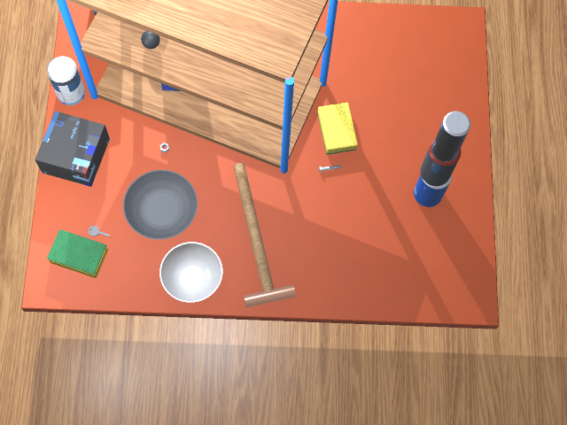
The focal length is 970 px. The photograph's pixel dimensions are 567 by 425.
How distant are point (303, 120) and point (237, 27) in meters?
0.445

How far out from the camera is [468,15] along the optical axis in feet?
7.788

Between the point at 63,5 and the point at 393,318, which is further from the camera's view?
the point at 393,318

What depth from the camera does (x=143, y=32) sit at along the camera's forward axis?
6.820ft

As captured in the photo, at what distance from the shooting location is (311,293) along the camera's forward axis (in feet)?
6.978

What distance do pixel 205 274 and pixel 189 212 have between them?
0.478 ft

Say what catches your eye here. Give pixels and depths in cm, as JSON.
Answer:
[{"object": "bowl", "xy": [190, 272], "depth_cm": 213.3}, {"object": "can", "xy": [66, 81], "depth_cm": 215.6}]

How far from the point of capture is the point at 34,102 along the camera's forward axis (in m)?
3.019

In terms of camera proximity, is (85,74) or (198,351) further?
(198,351)

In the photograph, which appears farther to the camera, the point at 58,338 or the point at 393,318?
the point at 58,338

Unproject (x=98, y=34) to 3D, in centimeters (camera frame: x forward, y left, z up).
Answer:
(207.5, 39.4, 38.1)

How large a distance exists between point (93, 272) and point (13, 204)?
91.2 cm

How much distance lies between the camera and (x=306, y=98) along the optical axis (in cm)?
226.8

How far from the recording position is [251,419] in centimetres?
270.5

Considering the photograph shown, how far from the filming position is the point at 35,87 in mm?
3036

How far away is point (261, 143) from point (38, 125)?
1.047 metres

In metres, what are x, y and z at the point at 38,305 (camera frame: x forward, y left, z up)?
(2.104, 0.530, -0.202)

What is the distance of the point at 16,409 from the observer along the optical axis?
269.9cm
